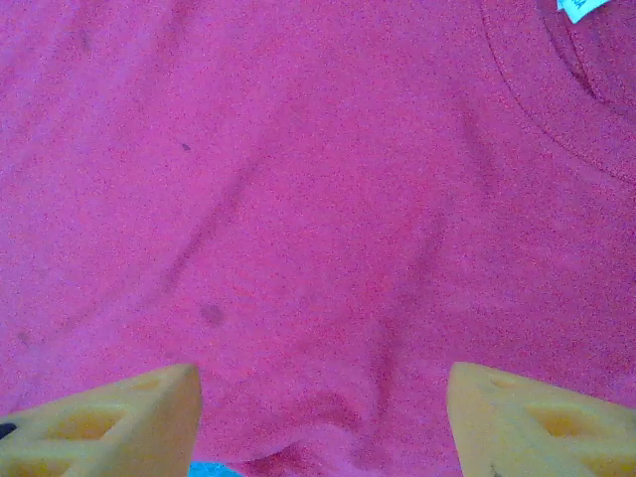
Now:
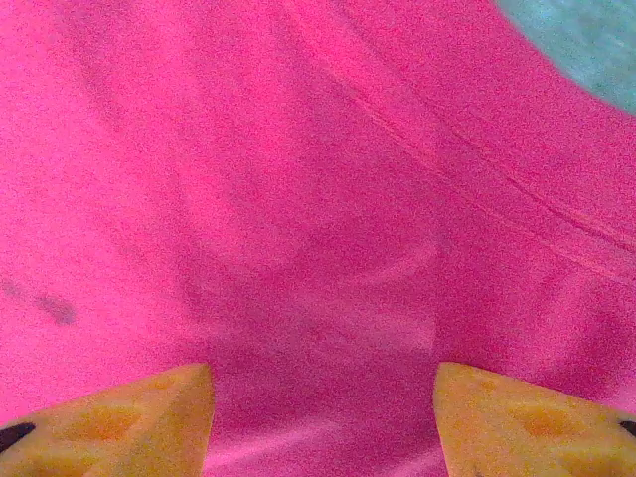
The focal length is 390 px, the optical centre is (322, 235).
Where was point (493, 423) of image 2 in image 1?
on the gripper
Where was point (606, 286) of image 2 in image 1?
out of view
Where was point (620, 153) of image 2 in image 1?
out of view
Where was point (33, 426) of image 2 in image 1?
on the gripper
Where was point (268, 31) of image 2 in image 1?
out of view
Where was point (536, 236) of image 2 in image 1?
out of view
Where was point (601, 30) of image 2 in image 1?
out of view
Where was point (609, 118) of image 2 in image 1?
out of view
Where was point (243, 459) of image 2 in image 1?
out of view
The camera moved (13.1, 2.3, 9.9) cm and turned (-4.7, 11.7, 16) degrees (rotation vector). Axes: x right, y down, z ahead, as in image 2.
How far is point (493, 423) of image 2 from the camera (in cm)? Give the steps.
In image 1: it moves with the camera, so can't triangulate
Estimated depth: about 6.4 cm
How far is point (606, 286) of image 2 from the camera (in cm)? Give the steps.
In image 1: out of view, so can't triangulate
Estimated depth: about 8.5 cm
